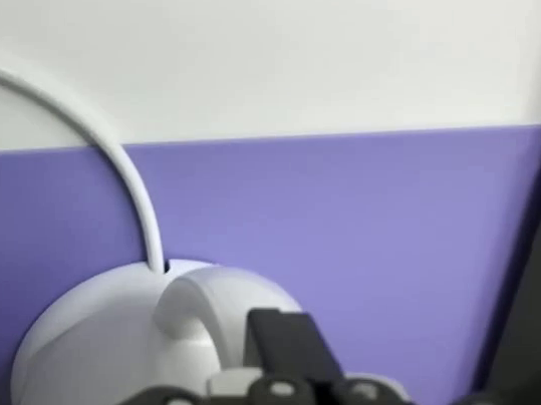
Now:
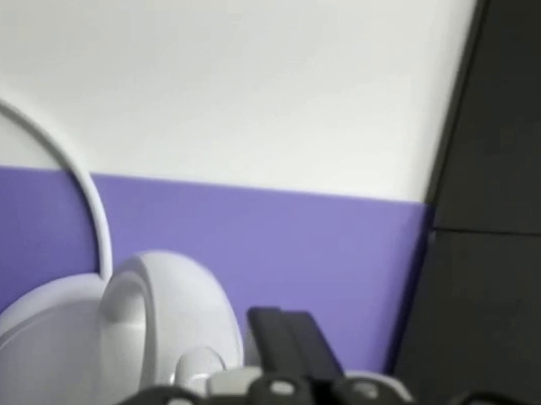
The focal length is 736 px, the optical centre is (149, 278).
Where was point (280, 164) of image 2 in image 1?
[364, 103]
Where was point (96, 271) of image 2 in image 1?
[144, 260]
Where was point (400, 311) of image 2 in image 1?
[514, 256]
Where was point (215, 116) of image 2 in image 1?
[278, 53]
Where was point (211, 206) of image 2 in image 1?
[278, 164]
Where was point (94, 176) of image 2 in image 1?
[129, 149]
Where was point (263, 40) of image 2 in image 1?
out of view
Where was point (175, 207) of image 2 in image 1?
[234, 171]
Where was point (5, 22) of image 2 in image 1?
out of view
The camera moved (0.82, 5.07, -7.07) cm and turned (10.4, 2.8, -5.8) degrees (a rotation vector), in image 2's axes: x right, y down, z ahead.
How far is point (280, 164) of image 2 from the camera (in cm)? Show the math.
Match in image 1: (364, 103)
Lens distortion: small
With the camera's turn undone = (364, 103) rotated by (-10.4, -2.8, 5.8) degrees = (330, 261)
Parallax in y = 261 - 164 = 97 px
Pixels from centre = 261 - 278 = -17 px
Depth = (focal length * move down - pixels from centre * move ahead) / parallax = (736 * 5.07 - (-17) * (-7.07)) / 97 = (3731.52 - 120.19) / 97 = 3611.33 / 97 = 37.2 cm
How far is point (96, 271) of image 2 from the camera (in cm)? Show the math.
Match in image 1: (144, 260)
Lens distortion: small
With the camera's turn undone = (144, 260) rotated by (-10.4, -2.8, 5.8) degrees = (103, 392)
Parallax in y = 392 - 271 = 121 px
Pixels from centre = 392 - 278 = 114 px
Depth = (focal length * move down - pixels from centre * move ahead) / parallax = (736 * 5.07 - 114 * (-7.07)) / 121 = (3731.52 - (-805.98)) / 121 = 4537.5 / 121 = 37.5 cm
